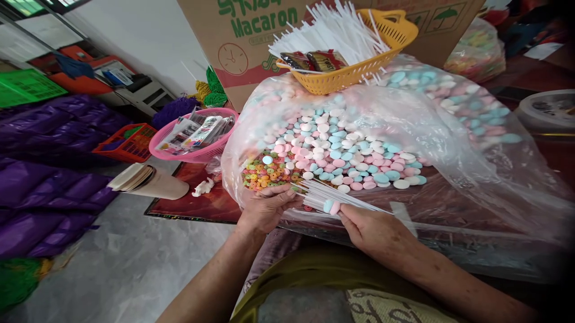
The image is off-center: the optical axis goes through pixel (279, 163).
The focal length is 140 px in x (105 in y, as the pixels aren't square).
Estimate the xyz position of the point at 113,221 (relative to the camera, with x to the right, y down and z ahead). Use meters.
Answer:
(-1.681, 0.777, 1.424)

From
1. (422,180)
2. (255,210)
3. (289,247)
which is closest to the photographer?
(255,210)

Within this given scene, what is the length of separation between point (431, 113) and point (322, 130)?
0.560ft

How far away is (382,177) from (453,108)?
0.250 meters

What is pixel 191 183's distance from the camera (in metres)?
0.444

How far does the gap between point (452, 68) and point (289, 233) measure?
0.732 metres

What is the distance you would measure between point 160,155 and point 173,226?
1126mm

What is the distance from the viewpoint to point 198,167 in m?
0.488

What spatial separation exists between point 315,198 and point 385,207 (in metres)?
0.141

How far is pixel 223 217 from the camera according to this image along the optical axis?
35.2 centimetres

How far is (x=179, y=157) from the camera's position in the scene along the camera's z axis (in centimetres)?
39.2

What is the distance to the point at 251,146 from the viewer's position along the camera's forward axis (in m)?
0.352

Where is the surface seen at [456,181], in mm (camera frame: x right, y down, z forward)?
(271, 37, 215)

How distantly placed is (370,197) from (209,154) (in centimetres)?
42.5

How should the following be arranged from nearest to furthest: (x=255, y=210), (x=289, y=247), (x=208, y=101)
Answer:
(x=255, y=210) → (x=289, y=247) → (x=208, y=101)

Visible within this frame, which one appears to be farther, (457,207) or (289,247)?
(289,247)

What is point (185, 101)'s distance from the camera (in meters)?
1.716

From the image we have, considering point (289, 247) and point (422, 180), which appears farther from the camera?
point (289, 247)

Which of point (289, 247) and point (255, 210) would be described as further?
point (289, 247)

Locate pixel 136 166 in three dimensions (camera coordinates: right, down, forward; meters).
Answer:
(-0.315, 0.011, 0.311)

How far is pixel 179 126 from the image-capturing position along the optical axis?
1.396ft

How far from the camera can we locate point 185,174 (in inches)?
18.90

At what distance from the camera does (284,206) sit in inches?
10.59
